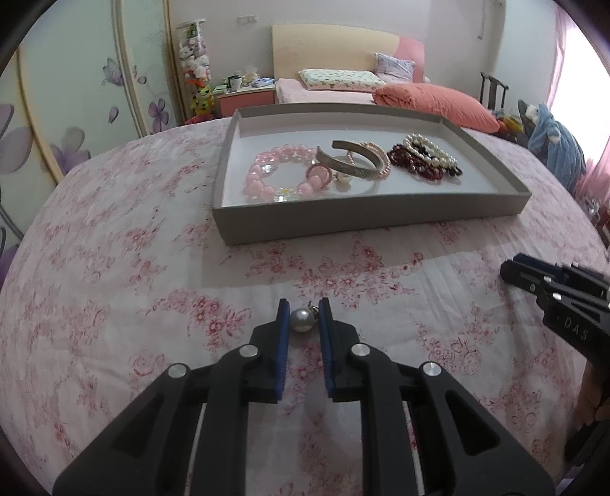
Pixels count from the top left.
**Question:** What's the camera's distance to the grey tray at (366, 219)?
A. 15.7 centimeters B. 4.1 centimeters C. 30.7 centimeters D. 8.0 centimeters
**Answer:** A

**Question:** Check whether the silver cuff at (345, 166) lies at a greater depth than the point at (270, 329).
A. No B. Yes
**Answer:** B

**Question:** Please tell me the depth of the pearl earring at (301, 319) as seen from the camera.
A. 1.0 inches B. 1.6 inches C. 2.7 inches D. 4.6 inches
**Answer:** D

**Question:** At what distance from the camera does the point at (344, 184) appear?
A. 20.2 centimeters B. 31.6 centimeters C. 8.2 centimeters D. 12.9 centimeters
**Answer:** A

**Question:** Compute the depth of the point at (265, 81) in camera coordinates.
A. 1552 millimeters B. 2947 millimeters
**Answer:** A

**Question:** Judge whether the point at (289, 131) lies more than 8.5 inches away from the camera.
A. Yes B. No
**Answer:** A

